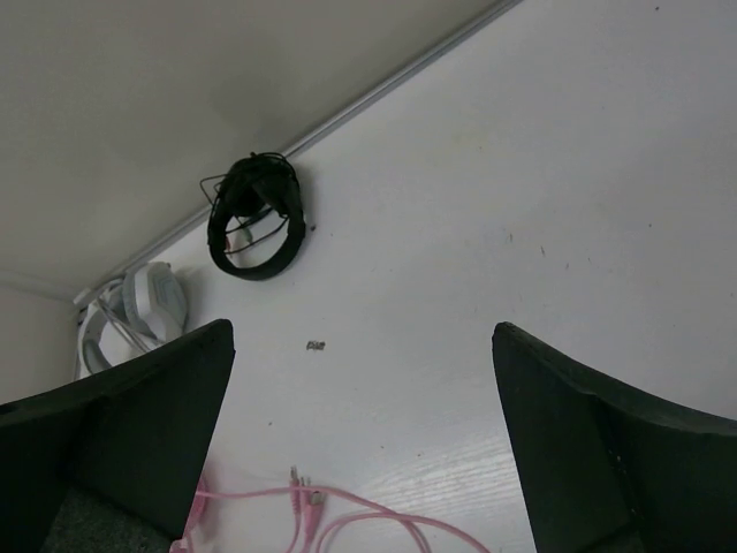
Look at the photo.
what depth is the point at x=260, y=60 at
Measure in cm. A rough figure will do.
Around 61 cm.
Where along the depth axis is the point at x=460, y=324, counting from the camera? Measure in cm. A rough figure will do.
Its depth is about 46 cm.
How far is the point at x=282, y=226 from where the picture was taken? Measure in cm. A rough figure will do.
I'd say 66 cm.
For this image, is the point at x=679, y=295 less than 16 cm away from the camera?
no
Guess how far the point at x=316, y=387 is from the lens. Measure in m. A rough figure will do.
It's 0.53 m away.
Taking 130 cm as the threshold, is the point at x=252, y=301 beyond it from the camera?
no
